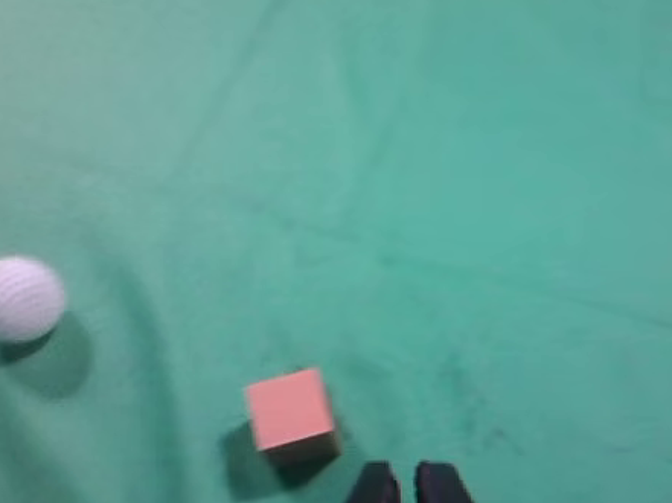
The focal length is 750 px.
(1) Along the viewing direction, how far away is the cube block?
Solution: 0.311 m
(2) Would you mind estimating how wide the cube block is?
Solution: 0.033 m
(3) Give me the depth of the ball.
Solution: 0.335 m
(4) I need the actual distance from the cube block @ (x=291, y=410) to the ball @ (x=17, y=297), not the on-screen one.
Solution: 0.136 m
